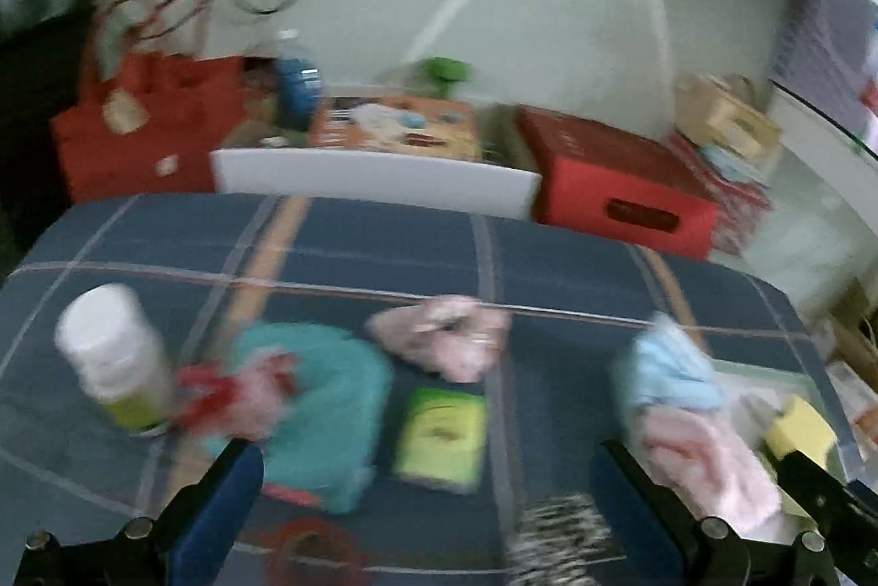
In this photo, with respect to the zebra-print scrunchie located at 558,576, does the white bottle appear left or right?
left
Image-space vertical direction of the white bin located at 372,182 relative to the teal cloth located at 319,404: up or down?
up
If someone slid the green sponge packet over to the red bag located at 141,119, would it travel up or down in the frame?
up
